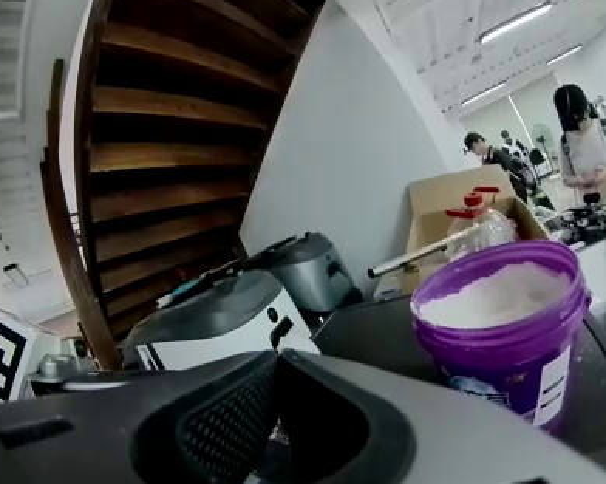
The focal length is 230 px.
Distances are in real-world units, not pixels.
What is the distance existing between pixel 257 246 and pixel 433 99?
6.829 ft

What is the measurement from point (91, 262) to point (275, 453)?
1.407 meters

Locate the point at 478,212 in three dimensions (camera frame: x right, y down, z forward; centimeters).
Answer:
(57.1, -9.2, 67.4)

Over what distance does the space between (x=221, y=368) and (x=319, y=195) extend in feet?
5.338

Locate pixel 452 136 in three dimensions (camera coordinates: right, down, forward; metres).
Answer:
(1.282, -0.878, 1.738)

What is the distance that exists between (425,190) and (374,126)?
51.5cm

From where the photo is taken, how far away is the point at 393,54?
57.37 inches

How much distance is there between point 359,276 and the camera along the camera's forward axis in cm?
168.6

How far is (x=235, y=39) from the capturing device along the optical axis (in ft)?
3.320

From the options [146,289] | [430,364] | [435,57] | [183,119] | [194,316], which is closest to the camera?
[430,364]

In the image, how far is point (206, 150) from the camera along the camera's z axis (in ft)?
4.489

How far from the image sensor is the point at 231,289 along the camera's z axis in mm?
679

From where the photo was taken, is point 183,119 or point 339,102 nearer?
point 183,119

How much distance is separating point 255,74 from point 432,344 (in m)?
1.649

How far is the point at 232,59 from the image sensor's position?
1148mm

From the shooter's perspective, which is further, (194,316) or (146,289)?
(146,289)

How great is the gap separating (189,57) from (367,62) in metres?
1.084

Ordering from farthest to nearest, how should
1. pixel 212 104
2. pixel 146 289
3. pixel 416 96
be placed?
1. pixel 146 289
2. pixel 416 96
3. pixel 212 104

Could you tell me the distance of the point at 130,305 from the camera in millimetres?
1490

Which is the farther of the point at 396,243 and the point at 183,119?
the point at 396,243

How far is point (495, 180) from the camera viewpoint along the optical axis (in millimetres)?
1073

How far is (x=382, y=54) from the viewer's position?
1.225 metres

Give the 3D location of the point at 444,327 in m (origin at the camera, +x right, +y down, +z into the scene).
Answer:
(0.117, 0.069, 0.174)
